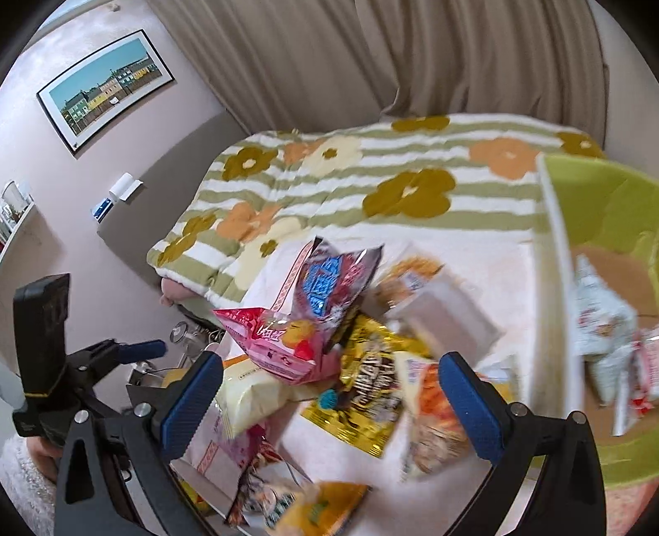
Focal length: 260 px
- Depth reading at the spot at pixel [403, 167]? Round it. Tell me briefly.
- Somewhere near 76 centimeters.
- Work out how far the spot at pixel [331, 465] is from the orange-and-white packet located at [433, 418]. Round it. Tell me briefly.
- 13 centimeters or so.
